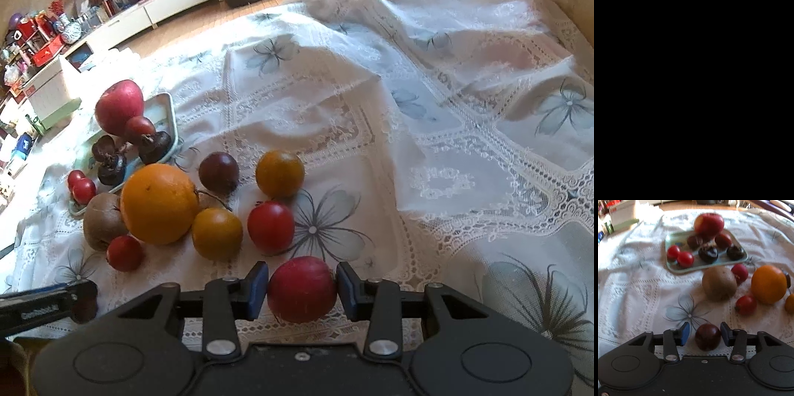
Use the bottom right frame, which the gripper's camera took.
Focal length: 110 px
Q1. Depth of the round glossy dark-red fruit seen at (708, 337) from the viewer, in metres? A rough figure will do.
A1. The camera is 0.12 m from the round glossy dark-red fruit seen at (708, 337).

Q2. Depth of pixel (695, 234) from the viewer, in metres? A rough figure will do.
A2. The camera is 0.24 m from pixel (695, 234).

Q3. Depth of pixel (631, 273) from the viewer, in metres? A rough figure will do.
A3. The camera is 0.22 m from pixel (631, 273).

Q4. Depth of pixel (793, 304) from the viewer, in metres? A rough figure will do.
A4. The camera is 0.14 m from pixel (793, 304).

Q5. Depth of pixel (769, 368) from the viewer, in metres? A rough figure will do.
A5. The camera is 0.04 m from pixel (769, 368).

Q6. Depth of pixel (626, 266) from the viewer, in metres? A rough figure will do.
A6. The camera is 0.24 m from pixel (626, 266).

